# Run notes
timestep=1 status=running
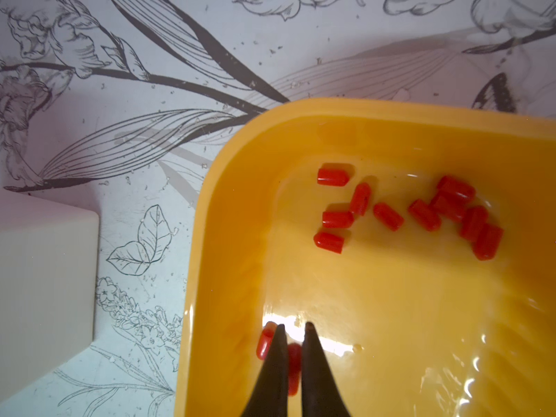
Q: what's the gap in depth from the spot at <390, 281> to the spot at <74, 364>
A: 8.0 centimeters
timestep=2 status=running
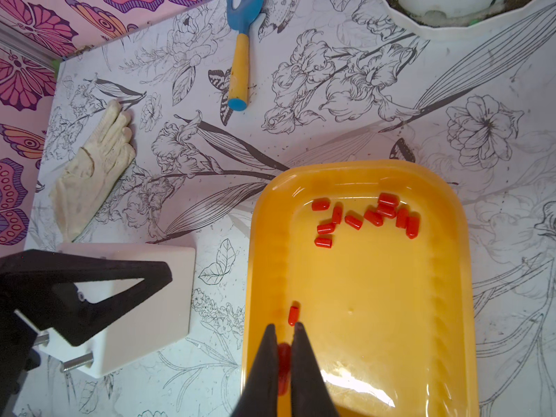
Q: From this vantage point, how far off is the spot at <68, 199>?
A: 46.9 centimeters
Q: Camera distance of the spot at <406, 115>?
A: 23.6 centimeters
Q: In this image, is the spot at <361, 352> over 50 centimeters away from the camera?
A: nope
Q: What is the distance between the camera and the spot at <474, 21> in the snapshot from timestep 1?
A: 11.9 centimeters
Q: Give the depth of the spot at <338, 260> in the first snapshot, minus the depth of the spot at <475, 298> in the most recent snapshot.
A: -4.9 centimeters
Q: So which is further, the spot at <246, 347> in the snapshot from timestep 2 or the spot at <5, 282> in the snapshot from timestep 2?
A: the spot at <246, 347> in the snapshot from timestep 2
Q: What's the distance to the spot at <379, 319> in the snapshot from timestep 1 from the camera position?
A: 14.5 centimeters
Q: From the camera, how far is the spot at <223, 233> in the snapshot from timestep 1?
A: 11.1 centimeters
